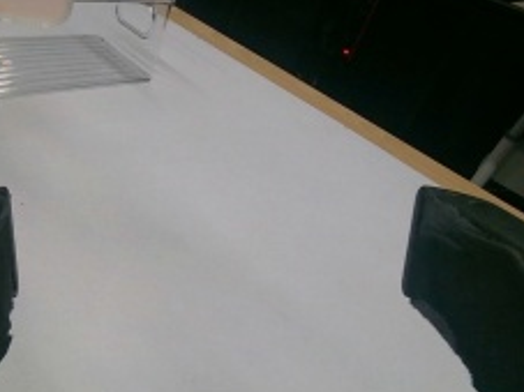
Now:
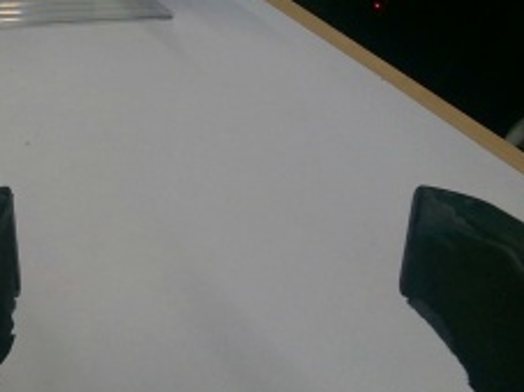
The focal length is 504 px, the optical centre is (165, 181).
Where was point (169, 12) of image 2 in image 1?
[146, 75]
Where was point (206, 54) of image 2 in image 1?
[183, 112]
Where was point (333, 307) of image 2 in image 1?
[307, 338]
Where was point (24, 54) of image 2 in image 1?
[17, 121]
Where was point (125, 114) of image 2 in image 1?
[111, 171]
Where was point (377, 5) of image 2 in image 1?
[346, 52]
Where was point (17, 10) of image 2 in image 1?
[8, 81]
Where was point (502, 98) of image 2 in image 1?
[469, 134]
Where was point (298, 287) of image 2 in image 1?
[275, 321]
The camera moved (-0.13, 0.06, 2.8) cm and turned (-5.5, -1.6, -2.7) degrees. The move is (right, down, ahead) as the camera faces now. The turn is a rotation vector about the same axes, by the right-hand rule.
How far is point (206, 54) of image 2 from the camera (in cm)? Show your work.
Match in image 1: (183, 112)
Lens distortion: small
With the camera's turn undone = (183, 112) rotated by (5.5, 1.6, 2.7) degrees = (202, 63)
Disparity in y = 63 − 54 = 9 px, too small to triangulate
Estimated depth ≈ 37.5 cm
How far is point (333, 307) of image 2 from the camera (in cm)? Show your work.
Match in image 1: (307, 338)
Lens distortion: small
With the camera's turn undone = (307, 338) rotated by (5.5, 1.6, 2.7) degrees = (312, 294)
Disparity in x = 312 − 333 = -21 px
Pixels from centre = 312 − 165 = 147 px
Depth = (focal length × move right − pixels from centre × move ahead) ÷ disparity = (504 × (-0.13) − 147 × 2.8) ÷ (-21) = (-65.52 − 411.6) ÷ (-21) = -477.12 ÷ (-21) = 22.7 cm
